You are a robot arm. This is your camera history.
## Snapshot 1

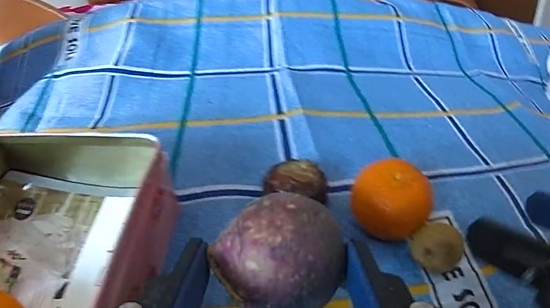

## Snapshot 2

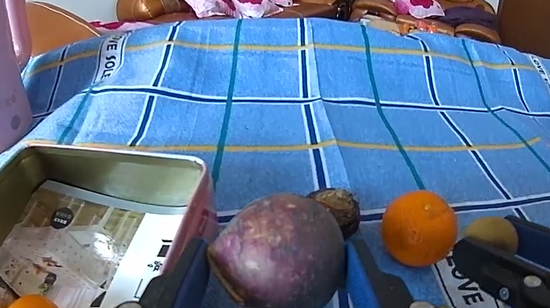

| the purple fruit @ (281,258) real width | 1.8 inches |
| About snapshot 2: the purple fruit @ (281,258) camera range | 4.0 inches |
